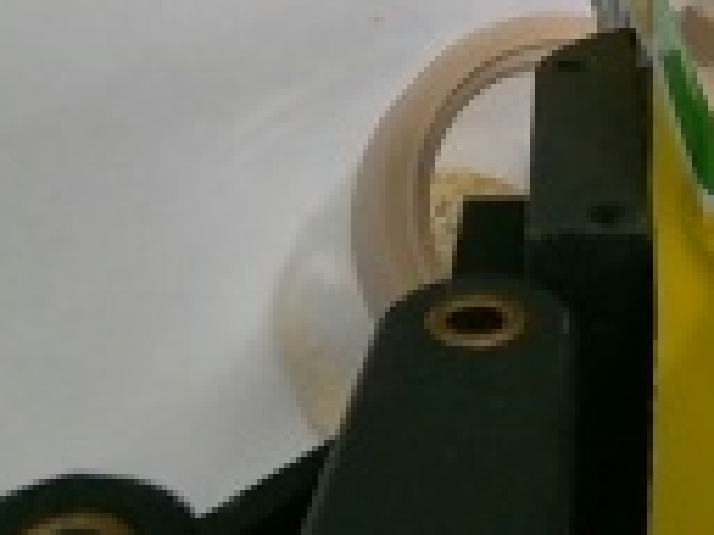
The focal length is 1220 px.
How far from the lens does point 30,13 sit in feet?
0.970

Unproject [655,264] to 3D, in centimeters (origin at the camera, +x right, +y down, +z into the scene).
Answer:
(2.1, 0.0, 8.3)

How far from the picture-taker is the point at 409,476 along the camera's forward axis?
6.5cm

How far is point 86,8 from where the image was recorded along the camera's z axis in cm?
29.9

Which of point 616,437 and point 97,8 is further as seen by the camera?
point 97,8

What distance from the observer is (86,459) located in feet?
0.902

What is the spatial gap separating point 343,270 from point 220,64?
5.9 centimetres

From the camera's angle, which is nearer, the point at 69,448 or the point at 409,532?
the point at 409,532

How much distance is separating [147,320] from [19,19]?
77 millimetres

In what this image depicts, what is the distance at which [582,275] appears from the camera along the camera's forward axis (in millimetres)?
83

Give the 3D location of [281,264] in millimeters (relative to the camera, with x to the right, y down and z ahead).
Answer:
(-17, -1, 295)

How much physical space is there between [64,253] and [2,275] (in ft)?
0.043

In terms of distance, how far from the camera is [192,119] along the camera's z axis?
0.979 feet

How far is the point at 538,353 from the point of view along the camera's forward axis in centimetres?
7.3

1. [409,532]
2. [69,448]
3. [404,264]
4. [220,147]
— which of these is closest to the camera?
[409,532]

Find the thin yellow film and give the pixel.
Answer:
(705,392)

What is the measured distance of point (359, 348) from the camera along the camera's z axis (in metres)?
0.293
